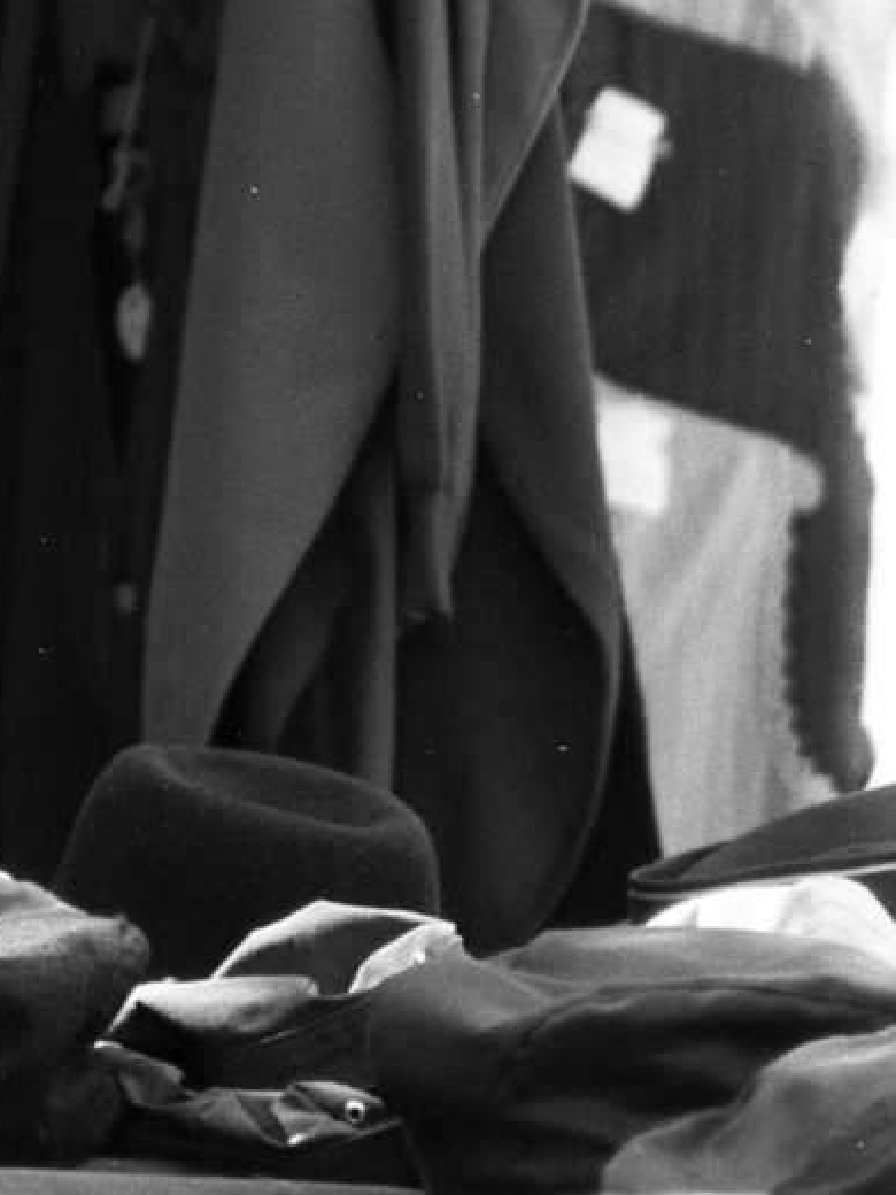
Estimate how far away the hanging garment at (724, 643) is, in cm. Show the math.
Opposite edges: (601, 378), (669, 852)
Actual size ≈ 37.3 cm
Size in the image = √((669 − 601)² + (852 − 378)²) = 479 px
Focal length ≈ 10290 px
Distance = focal length × actual size / size in the image = 10290 × 37.3 / 479 = 801.3 cm
